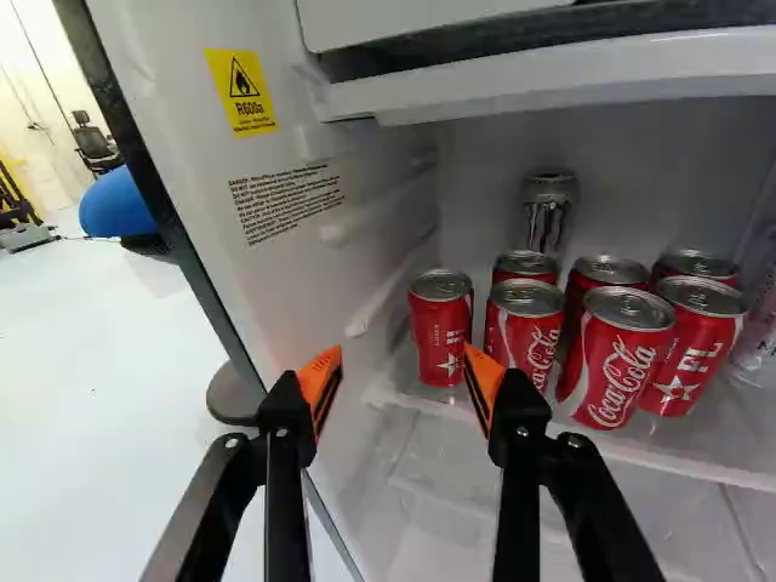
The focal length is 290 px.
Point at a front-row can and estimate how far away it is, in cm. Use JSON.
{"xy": [525, 331], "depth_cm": 20.6}
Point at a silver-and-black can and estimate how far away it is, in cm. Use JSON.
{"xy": [549, 209], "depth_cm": 32.5}
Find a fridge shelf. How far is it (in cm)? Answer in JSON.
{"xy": [655, 458], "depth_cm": 21.1}
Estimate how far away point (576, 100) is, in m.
0.146
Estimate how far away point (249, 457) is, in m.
0.114
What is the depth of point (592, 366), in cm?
20.3
